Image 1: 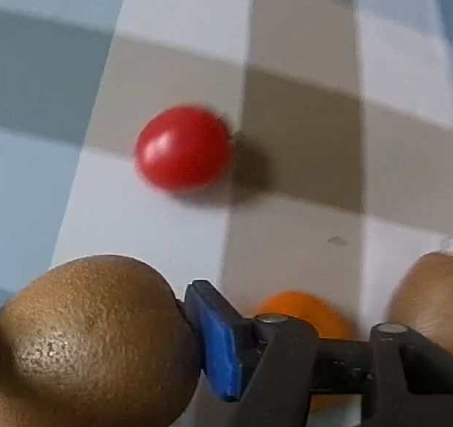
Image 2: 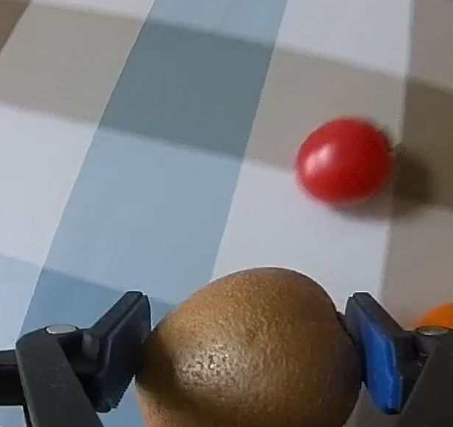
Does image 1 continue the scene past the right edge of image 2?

yes

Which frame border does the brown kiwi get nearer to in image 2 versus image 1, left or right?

right

